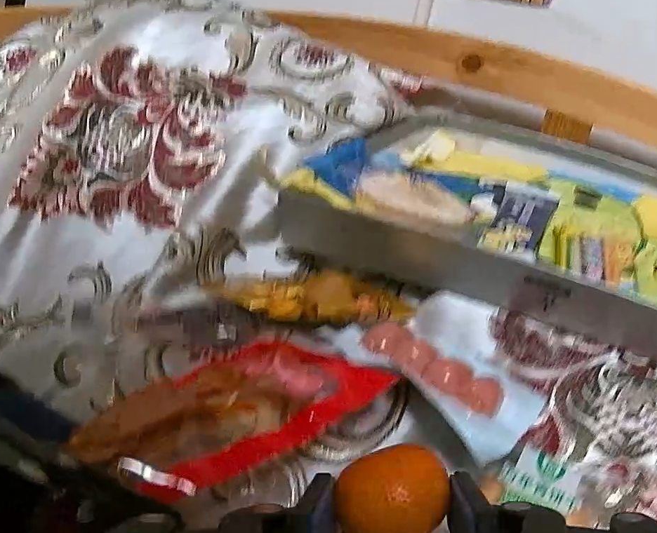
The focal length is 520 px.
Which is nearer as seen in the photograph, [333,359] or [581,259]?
[333,359]

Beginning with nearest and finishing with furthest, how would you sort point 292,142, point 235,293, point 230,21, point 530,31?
point 235,293 < point 292,142 < point 230,21 < point 530,31

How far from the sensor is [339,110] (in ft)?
1.356

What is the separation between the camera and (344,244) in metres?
0.306

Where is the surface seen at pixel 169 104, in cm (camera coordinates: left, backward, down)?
(11.6, -35.4, -12.0)

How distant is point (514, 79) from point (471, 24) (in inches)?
4.75

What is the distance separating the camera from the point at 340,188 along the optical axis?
34.0 cm

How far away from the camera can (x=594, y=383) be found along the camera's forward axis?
0.708 ft

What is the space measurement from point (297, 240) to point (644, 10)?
449 mm

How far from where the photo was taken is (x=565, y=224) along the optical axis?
35.6 cm

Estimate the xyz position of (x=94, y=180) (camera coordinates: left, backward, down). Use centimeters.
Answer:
(15.5, -31.8, -6.1)

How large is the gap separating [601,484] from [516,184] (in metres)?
0.297

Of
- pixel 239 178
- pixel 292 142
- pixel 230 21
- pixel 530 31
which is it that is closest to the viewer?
pixel 239 178

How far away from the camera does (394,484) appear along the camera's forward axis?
0.419 ft

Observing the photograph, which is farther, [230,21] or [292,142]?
[230,21]

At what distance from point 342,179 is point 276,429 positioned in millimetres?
195

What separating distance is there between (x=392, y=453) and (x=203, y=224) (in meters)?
0.209

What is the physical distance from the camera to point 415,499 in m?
0.125

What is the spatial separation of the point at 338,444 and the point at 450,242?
11.9 cm

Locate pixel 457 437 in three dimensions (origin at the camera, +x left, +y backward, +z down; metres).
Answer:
(-0.052, -0.198, 0.069)

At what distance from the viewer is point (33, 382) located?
22.4 cm

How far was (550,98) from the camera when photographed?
0.454m

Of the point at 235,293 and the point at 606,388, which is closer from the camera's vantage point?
the point at 606,388
